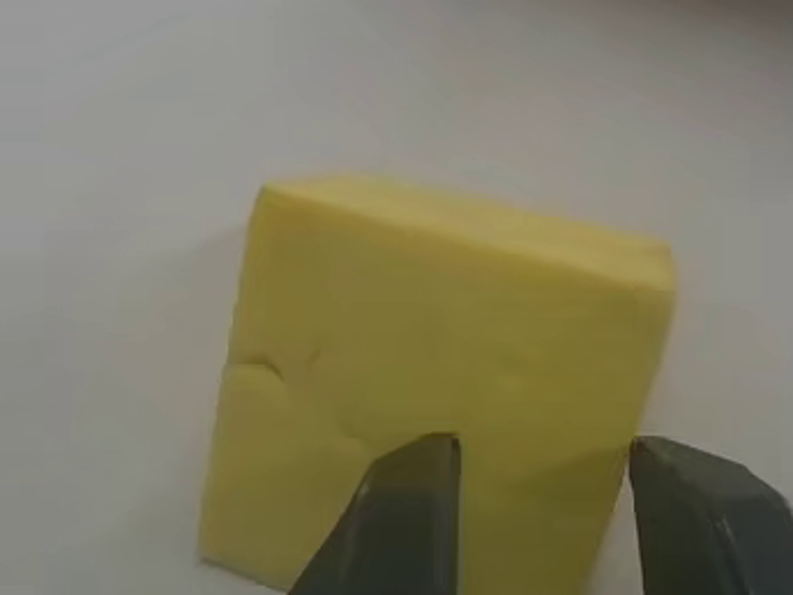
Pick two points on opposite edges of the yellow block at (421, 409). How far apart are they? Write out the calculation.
Real size ≈ 4.7 cm
Opposite edges: (228, 356), (622, 464)
Apparent size = √((622 - 228)² + (464 - 356)²) = 409 px
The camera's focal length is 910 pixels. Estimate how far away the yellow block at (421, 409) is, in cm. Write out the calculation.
Depth = focal length × real size / apparent size = 910 × 4.7 / 409 = 10.5 cm
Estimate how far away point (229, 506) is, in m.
0.111
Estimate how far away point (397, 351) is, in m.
0.100
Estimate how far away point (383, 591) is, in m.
0.068
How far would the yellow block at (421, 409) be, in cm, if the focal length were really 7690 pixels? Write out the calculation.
Depth = focal length × real size / apparent size = 7690 × 4.7 / 409 = 88.4 cm
